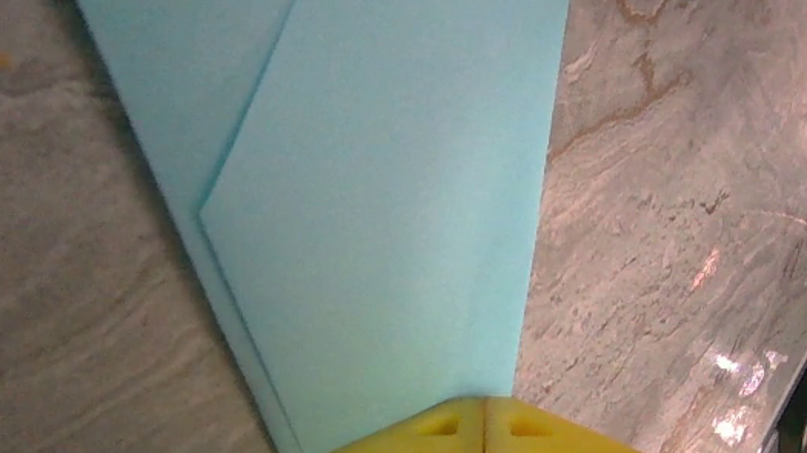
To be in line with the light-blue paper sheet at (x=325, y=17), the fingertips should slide 1.5 centimetres left.
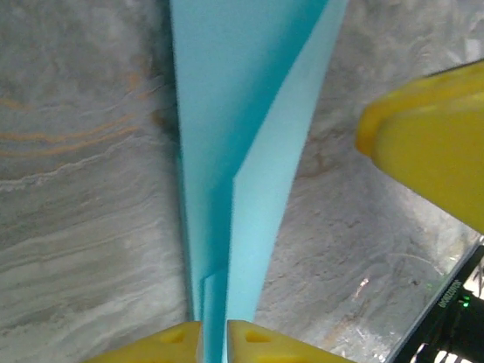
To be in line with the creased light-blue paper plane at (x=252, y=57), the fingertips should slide 1.2 centimetres right.
